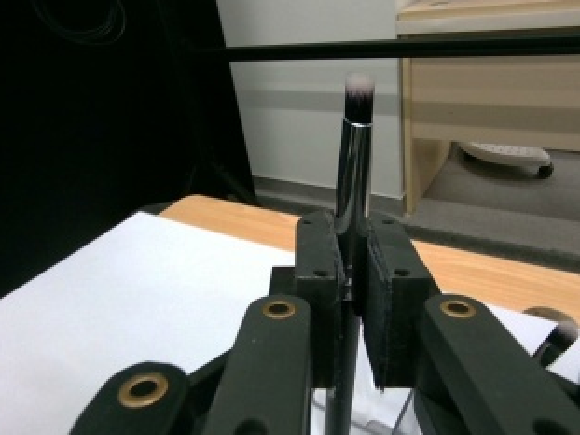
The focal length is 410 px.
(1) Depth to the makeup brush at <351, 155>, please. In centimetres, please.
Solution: roughly 9.0 centimetres
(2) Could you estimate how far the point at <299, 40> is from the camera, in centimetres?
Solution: roughly 141.9 centimetres
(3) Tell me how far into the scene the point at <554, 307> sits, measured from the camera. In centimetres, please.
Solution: roughly 36.6 centimetres
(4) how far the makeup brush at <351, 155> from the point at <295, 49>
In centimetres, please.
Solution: roughly 118.6 centimetres
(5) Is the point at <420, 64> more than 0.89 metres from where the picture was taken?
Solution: yes
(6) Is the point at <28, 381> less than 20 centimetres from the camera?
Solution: no
